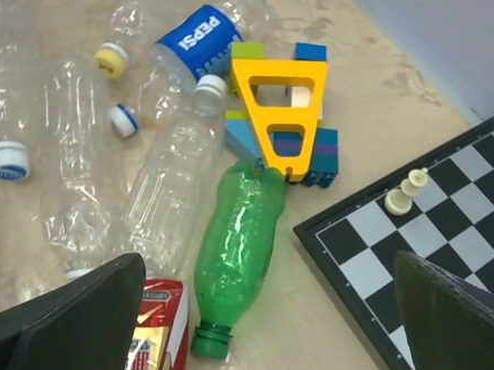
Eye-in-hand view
From the camera's view, the space between the white cap at <9, 158> and the green bottle at <236, 245> lies on which side of the white cap at <9, 158>, left or right?
Options: left | right
right
Once the image is turned upside down by a half-turn rotation, is the white cap at <9, 158> on the left or right of the green bottle at <236, 245>?
Options: left | right
right
If you spun the picture half a turn, which of the green cap at <212, 338> or the green bottle at <236, 245> would sit lower in the frame?
Options: the green bottle | the green cap
the green bottle
